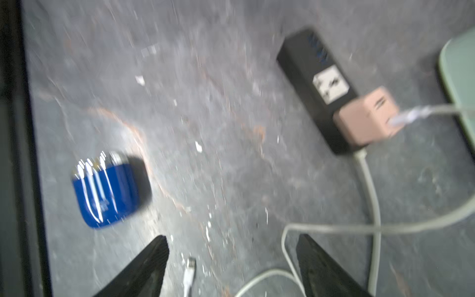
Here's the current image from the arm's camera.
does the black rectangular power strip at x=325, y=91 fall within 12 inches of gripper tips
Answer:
yes
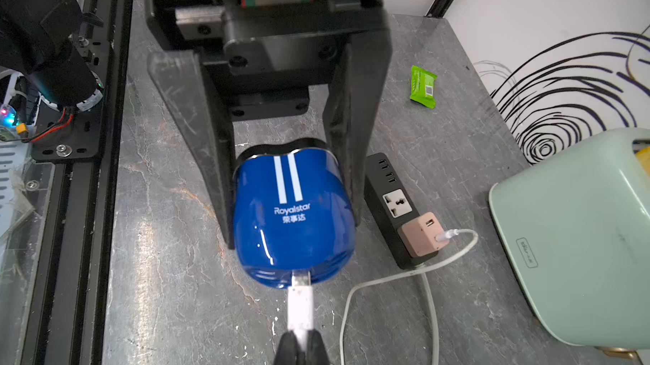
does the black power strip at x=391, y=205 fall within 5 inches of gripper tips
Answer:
no
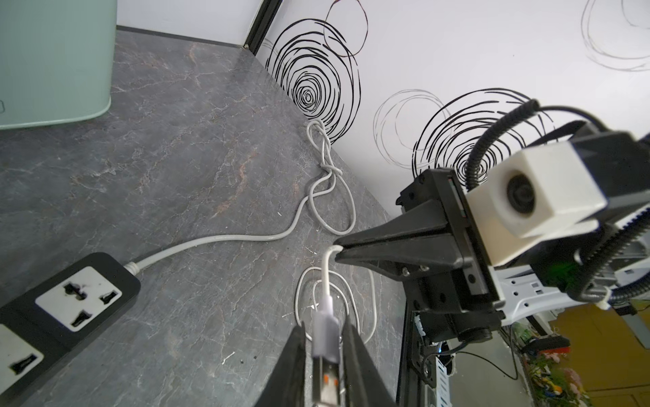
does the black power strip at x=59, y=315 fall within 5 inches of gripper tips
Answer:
no
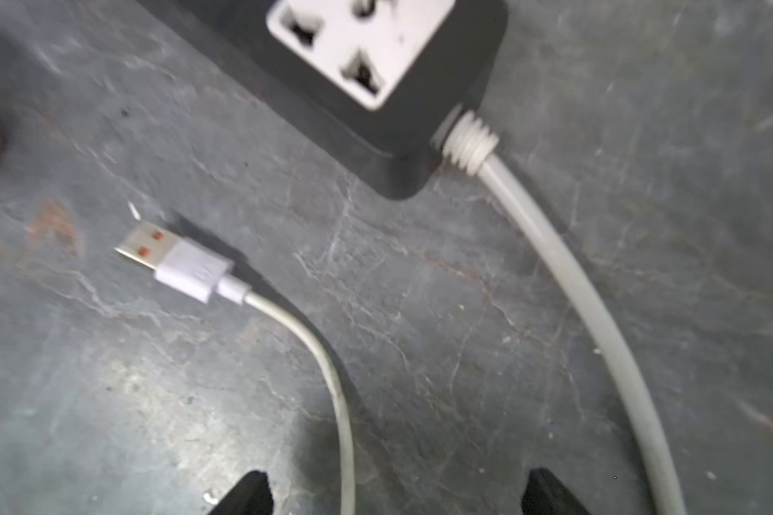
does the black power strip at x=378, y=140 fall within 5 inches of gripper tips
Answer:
yes
